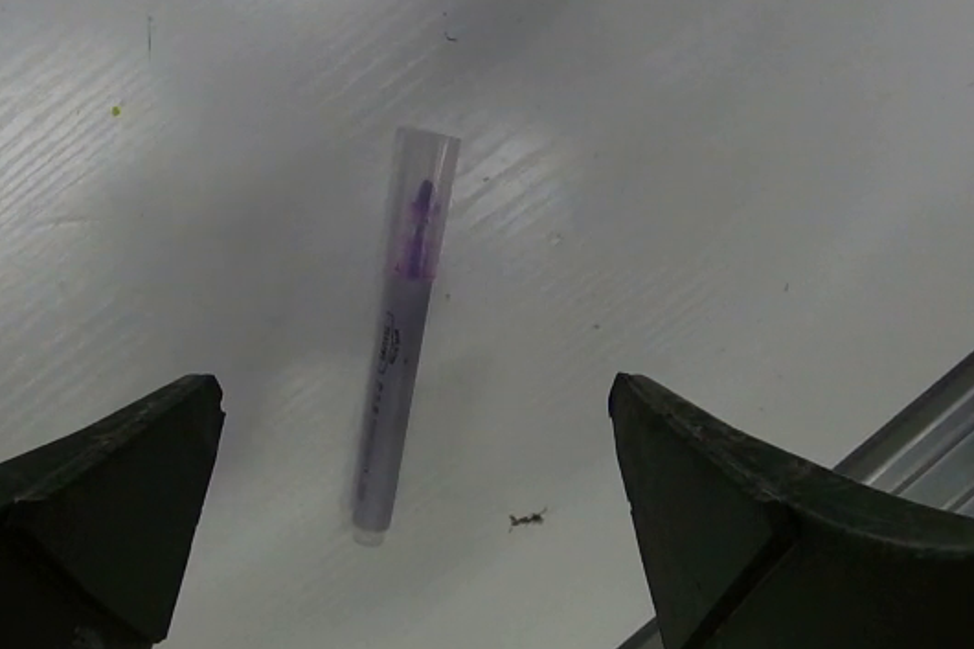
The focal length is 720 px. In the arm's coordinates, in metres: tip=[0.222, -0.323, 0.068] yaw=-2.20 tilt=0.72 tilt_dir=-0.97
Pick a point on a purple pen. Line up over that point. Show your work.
Purple pen: pixel (427, 155)
Spot straight below the gripper: (368, 326)
Offset right in the picture ≈ 0.017 m
Offset up in the picture ≈ 0.047 m
Picture right, in the arm's axes = (cos(yaw), sin(yaw)) = (cos(-2.20), sin(-2.20)) = (-0.589, -0.808)
Picture up, in the arm's axes = (-sin(yaw), cos(yaw)) = (0.808, -0.589)
Move = offset right × picture right + offset up × picture up = 0.017 × (-0.589, -0.808) + 0.047 × (0.808, -0.589) = (0.028, -0.041) m
Goal = tip + move = (0.222, -0.323) + (0.028, -0.041) = (0.250, -0.364) m
Distance to move = √(0.028² + (-0.041)²) = 0.050 m
Lined up before the move (within 0.02 m)? 0.050 ≥ 0.02, so no
